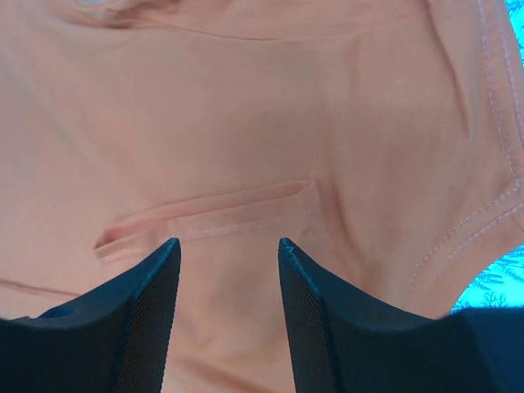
- lateral correction for the orange cloth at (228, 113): Left by 0.1 centimetres
- the orange cloth distance along gripper axis: 9.1 centimetres
